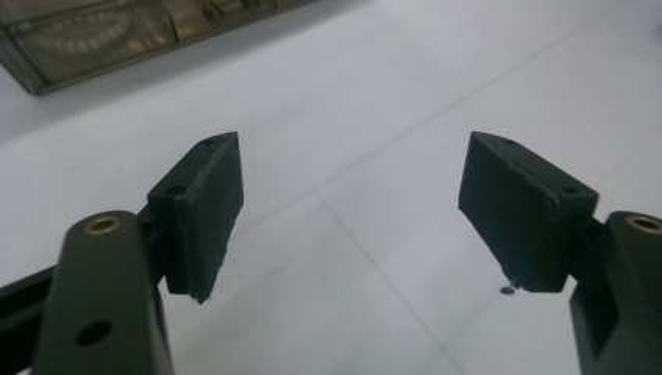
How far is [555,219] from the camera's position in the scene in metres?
0.07

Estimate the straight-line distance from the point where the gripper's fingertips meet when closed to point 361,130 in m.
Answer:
0.09

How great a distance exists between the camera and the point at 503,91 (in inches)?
8.98

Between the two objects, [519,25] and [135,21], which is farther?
[519,25]

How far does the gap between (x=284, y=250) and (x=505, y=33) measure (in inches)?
9.49

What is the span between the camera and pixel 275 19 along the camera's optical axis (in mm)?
234

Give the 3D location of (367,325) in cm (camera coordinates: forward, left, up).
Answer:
(14.3, -1.5, -5.8)

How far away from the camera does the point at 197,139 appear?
0.18m

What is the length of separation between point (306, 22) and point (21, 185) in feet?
0.62

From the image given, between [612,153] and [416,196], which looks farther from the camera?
[612,153]

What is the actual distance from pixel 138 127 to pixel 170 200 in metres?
0.13

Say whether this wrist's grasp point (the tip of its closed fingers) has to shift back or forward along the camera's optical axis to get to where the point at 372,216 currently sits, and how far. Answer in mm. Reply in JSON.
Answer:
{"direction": "forward", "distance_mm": 61}

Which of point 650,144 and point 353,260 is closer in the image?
point 353,260

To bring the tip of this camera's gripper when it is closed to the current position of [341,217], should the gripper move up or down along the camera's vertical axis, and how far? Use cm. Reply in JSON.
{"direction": "down", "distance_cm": 1.9}

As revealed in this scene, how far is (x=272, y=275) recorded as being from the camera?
0.485ft

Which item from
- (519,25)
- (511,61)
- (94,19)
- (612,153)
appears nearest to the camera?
(94,19)

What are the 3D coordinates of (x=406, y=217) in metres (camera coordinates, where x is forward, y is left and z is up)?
(0.171, -0.038, -0.015)

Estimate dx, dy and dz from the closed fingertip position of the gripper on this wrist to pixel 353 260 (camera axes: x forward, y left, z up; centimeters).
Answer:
(4.9, -0.6, -3.8)

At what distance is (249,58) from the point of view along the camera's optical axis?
21.3 centimetres

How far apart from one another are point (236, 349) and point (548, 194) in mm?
120

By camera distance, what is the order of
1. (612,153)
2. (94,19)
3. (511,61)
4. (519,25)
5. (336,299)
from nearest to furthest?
(336,299) → (94,19) → (612,153) → (511,61) → (519,25)

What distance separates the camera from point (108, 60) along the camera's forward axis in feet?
0.61

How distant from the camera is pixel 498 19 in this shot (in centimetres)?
27.1

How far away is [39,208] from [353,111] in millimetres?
161

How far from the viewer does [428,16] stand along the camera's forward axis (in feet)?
0.85

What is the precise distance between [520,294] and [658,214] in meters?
0.11

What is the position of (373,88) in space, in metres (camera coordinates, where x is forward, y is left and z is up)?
(0.214, -0.027, 0.063)
